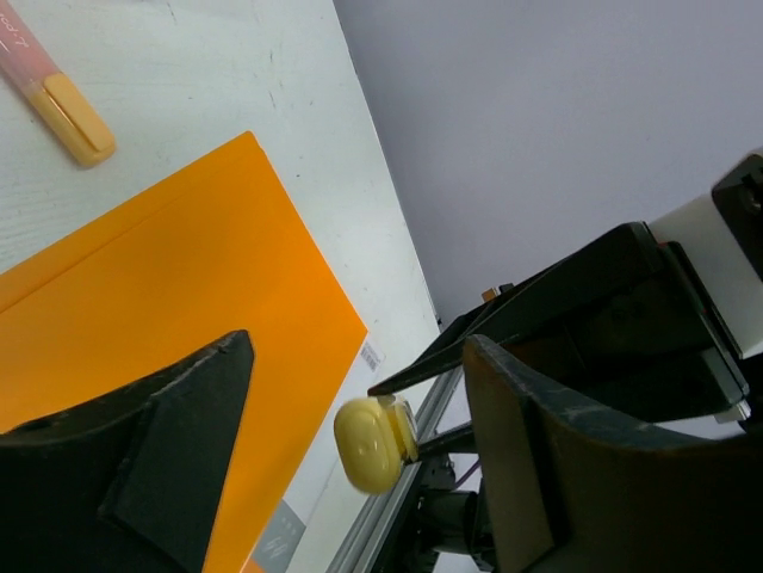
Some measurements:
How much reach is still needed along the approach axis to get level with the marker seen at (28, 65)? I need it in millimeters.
148 millimeters

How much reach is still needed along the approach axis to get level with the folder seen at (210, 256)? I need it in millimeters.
139 millimeters

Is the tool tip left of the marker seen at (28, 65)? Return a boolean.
false

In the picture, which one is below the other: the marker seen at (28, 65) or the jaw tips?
the jaw tips

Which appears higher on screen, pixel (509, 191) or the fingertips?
pixel (509, 191)

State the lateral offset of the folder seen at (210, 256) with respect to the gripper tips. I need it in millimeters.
left: 107 millimeters

